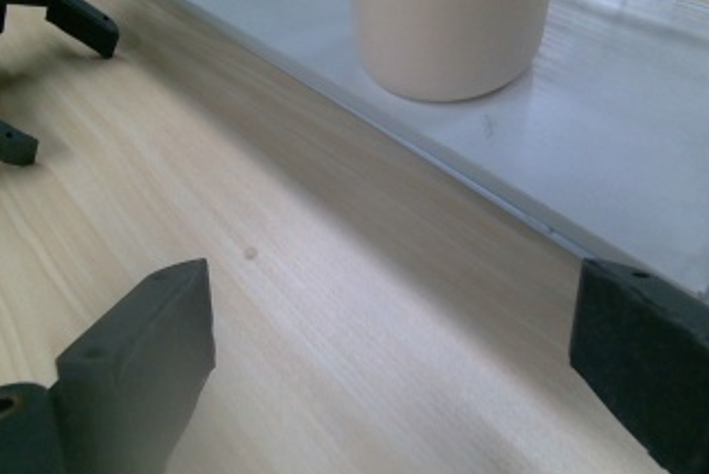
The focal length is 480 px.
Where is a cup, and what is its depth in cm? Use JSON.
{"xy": [448, 42], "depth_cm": 18.4}
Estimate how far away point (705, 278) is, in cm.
14.9
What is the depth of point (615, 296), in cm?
8.6
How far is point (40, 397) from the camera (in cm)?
6.2
